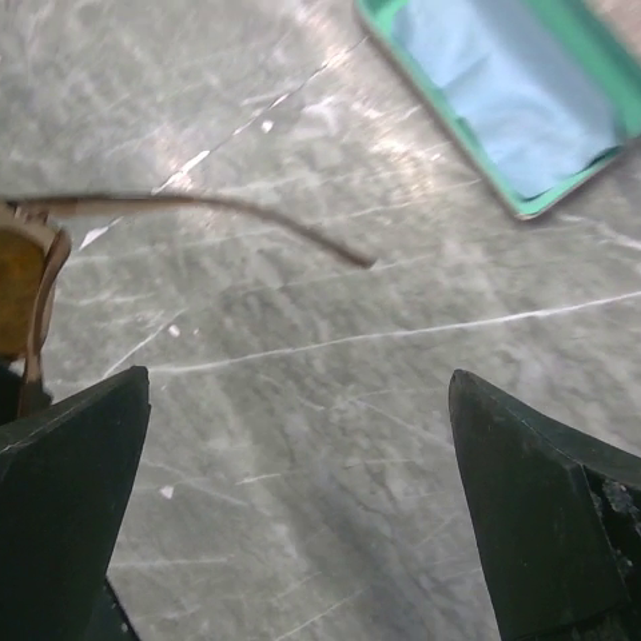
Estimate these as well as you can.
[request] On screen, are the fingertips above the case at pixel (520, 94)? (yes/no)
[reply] no
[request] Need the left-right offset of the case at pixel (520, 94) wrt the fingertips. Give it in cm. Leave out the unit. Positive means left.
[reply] -11.5
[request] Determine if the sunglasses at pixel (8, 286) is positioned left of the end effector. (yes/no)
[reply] yes
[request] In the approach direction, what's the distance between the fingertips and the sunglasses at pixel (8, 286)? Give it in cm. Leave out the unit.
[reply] 6.3
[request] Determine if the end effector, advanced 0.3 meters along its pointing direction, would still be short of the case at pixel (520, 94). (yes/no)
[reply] no
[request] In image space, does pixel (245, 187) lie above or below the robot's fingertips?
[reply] above
